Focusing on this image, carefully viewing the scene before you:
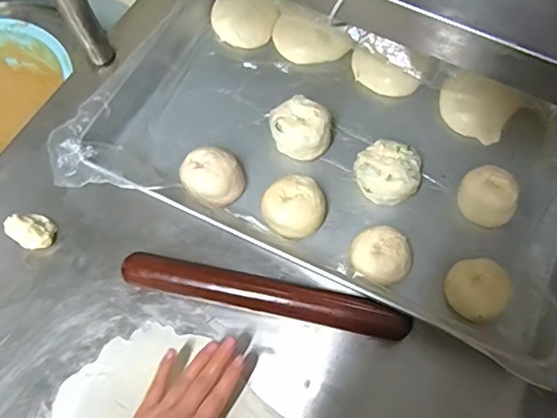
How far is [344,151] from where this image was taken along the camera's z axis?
67.2 cm

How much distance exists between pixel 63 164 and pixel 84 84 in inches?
6.64

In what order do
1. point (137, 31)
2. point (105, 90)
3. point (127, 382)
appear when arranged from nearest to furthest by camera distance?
point (127, 382) < point (105, 90) < point (137, 31)

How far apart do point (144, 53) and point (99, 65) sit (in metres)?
0.089

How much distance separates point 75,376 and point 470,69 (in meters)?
0.611

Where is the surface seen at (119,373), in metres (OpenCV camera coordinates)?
(-0.174, 0.182, 0.567)

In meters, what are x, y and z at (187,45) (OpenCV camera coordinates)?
(-0.127, -0.229, 0.729)

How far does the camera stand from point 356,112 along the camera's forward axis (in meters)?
0.694

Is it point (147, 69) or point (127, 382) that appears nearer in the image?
point (127, 382)

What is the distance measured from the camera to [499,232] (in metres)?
0.591

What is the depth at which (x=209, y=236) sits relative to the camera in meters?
0.623

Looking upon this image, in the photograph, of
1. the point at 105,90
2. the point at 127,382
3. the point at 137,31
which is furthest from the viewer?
the point at 137,31

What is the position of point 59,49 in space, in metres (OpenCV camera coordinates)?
(-0.481, -0.354, 1.171)

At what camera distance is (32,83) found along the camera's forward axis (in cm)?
122.7

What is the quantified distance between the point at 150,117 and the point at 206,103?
0.247ft

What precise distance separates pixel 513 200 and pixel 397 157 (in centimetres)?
14.8

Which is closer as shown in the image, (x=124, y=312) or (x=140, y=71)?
(x=124, y=312)

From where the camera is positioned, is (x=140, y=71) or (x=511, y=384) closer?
(x=511, y=384)

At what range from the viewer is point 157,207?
0.650 metres

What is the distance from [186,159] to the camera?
0.626 meters

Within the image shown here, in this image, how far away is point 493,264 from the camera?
21.53 inches

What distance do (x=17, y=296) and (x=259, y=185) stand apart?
0.312m

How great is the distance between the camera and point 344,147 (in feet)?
2.214
